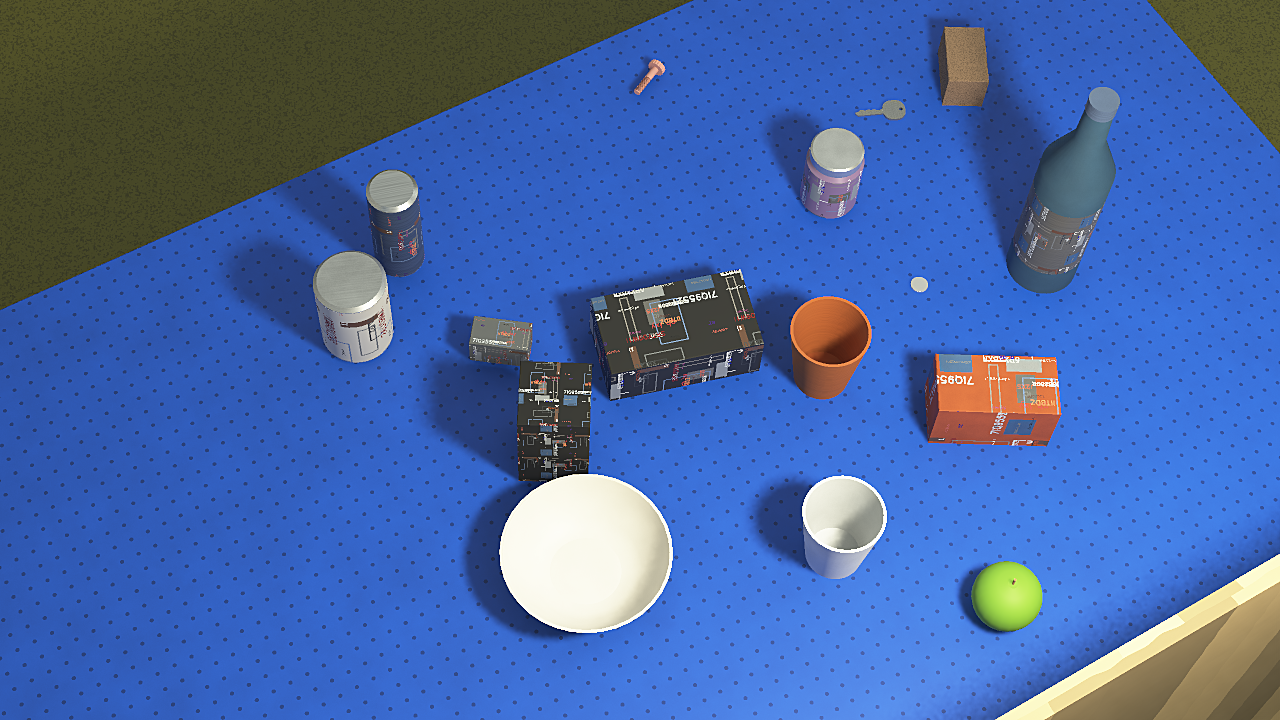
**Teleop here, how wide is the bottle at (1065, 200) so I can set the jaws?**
Best guess: 0.08 meters.

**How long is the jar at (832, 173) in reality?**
Maybe 0.10 meters.

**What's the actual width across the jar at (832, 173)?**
Roughly 0.06 meters.

